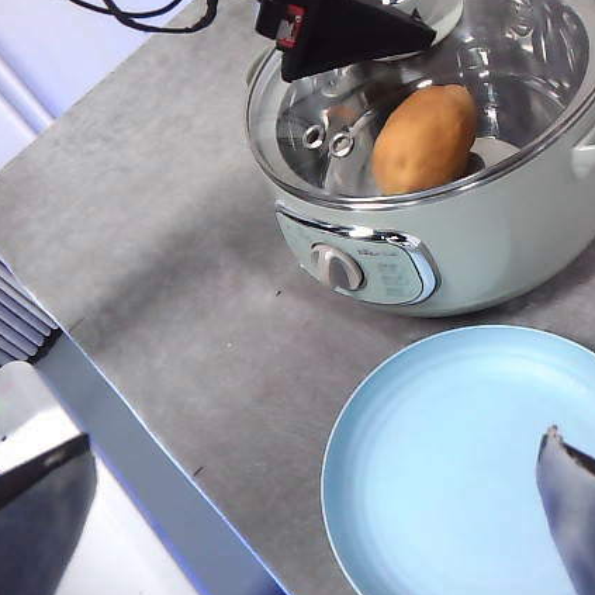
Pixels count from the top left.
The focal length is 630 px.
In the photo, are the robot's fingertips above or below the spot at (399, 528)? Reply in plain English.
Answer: The robot's fingertips appear above the spot at (399, 528) in the photo.
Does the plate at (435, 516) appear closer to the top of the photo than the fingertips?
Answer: No.
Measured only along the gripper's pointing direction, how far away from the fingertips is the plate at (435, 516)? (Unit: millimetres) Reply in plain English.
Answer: Looking down the gripper's axis, the fingertips are behind the plate at (435, 516) by 205 millimetres.
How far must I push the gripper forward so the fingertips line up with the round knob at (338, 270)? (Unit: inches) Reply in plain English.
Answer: The gripper's remaining advance to be level with the round knob at (338, 270) is 11 inches.
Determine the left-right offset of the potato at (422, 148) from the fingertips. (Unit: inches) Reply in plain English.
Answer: Laterally, the potato at (422, 148) lies away from the gripper tips by 3 inches right.
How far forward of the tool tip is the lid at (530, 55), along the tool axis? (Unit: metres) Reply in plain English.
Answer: To be level with the lid at (530, 55), the gripper must still advance 0.38 metres.
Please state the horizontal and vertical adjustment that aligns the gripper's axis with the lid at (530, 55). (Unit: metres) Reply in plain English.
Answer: To center the lid at (530, 55) on the tool axis, the gripper moves 0.15 metres right and 0.09 metres up.
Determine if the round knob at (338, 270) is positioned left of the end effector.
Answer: no
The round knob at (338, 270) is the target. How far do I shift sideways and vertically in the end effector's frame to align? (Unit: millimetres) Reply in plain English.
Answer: In the end effector's frame, pointing the fingers straight at the round knob at (338, 270) calls for a shift of 13 millimetres right and 41 millimetres down.
